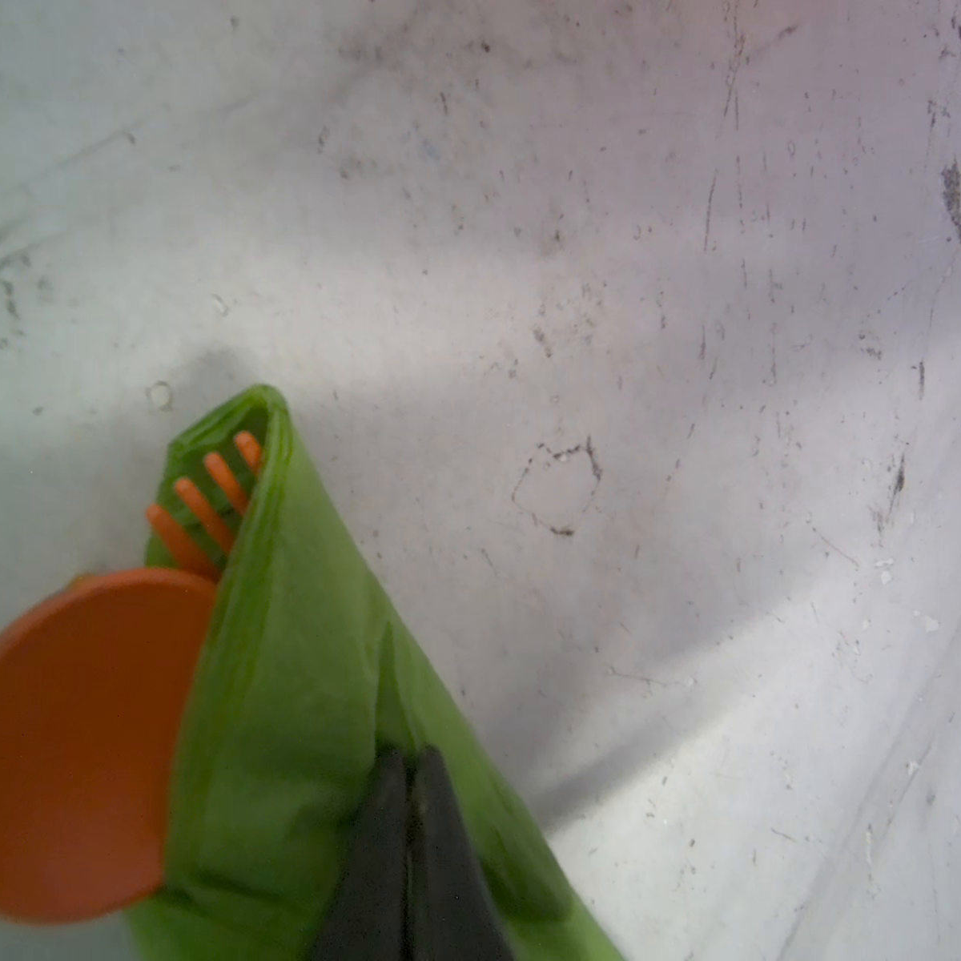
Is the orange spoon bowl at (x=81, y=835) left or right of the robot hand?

left

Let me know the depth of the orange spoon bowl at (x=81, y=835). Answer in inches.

2.8

